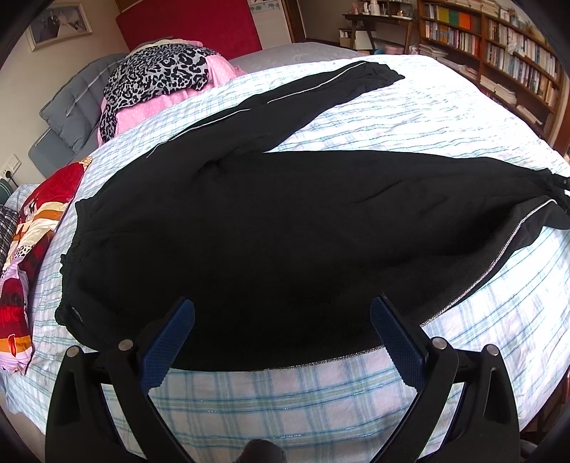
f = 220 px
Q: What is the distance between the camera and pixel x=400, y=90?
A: 37.1 centimetres
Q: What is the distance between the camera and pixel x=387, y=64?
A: 41.4 centimetres
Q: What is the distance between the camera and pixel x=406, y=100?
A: 33.7 centimetres
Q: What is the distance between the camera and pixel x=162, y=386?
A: 13.8 centimetres
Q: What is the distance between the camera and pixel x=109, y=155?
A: 46.1 centimetres
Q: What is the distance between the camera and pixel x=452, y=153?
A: 23.5 centimetres
